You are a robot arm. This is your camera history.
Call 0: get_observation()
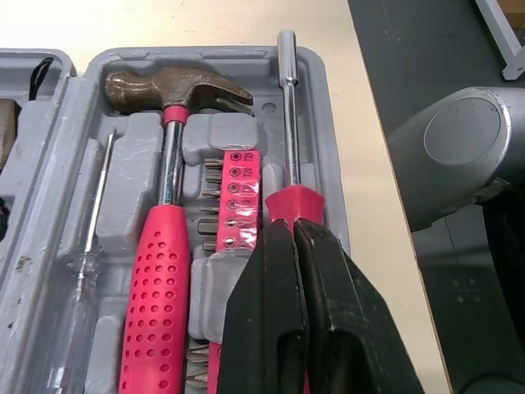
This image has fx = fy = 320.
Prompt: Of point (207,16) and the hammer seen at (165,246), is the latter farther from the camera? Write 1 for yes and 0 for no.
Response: 0

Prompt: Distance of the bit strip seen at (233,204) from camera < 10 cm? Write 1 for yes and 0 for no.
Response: 0

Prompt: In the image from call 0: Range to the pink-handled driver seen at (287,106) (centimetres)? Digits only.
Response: 14.0

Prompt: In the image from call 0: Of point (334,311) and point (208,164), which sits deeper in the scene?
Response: point (208,164)

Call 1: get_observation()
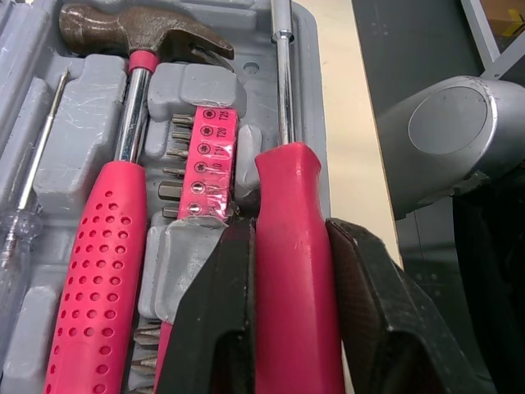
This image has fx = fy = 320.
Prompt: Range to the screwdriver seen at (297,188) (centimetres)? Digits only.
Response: 8.9

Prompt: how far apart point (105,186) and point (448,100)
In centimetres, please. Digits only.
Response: 24.4

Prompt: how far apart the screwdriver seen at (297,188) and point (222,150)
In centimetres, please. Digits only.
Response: 4.1

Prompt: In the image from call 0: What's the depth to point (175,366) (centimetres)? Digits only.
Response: 10.8

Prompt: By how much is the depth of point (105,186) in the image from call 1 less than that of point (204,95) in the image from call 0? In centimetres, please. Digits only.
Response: 5.6

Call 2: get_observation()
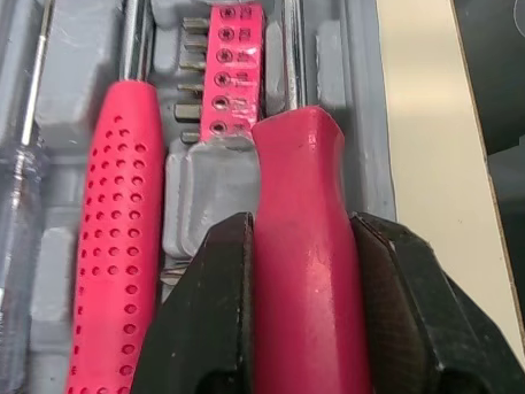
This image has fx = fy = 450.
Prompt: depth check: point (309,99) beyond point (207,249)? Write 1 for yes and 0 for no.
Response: 1

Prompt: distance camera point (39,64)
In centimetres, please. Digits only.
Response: 13.5

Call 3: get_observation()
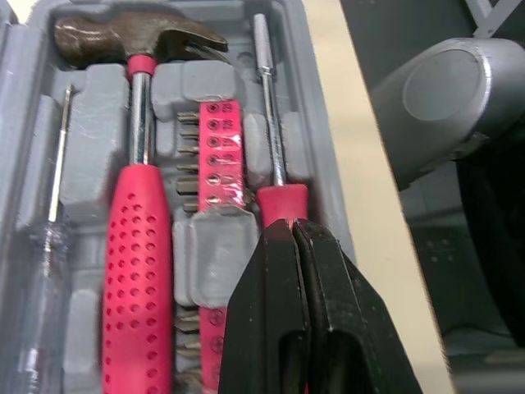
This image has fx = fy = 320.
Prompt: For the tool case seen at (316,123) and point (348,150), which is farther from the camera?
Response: point (348,150)

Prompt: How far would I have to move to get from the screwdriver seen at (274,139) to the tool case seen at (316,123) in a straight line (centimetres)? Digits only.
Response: 1.8

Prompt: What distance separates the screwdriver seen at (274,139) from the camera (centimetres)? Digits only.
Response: 13.0

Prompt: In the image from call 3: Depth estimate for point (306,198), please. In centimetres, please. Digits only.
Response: 11.5

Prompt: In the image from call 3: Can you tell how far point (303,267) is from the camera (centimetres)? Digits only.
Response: 7.2

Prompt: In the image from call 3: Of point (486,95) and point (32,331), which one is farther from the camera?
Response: point (486,95)

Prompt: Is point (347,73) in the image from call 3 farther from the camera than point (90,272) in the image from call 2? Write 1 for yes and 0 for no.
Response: 1

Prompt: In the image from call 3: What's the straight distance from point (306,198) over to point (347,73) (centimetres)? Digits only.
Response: 8.1

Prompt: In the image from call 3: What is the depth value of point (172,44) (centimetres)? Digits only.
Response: 14.3

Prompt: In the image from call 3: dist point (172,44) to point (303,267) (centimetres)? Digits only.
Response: 12.1

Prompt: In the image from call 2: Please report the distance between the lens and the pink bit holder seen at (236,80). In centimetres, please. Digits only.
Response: 12.9

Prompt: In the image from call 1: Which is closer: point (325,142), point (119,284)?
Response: point (119,284)

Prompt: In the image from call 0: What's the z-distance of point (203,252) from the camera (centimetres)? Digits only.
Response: 13.1

